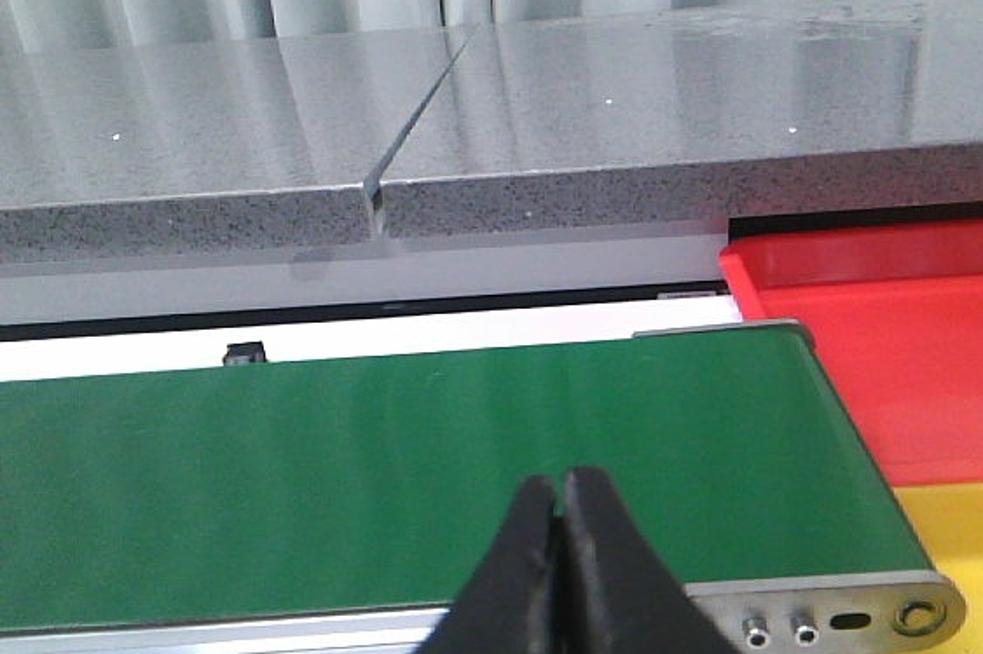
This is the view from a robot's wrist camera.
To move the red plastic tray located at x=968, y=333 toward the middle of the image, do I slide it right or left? left
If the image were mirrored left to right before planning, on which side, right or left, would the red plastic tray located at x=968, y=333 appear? left
